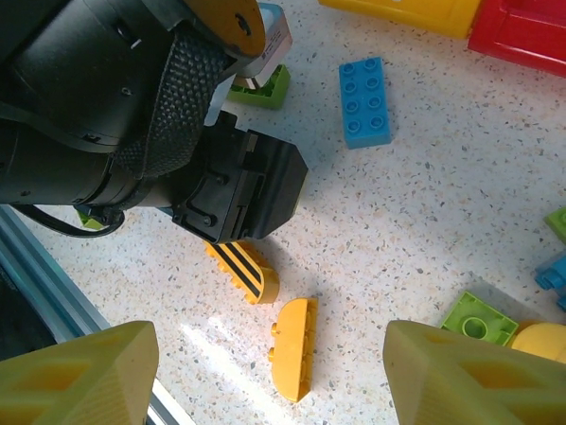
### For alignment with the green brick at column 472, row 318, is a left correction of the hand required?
no

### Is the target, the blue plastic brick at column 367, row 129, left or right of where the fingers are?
Right, that's it.

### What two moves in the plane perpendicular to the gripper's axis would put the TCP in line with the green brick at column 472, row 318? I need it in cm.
It's 11.8 cm to the right and 8.2 cm down in the gripper's frame.

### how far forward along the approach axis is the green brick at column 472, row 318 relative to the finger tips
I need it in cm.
The green brick at column 472, row 318: 9.3 cm.

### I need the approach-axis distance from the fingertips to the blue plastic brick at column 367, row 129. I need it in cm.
19.3 cm more.

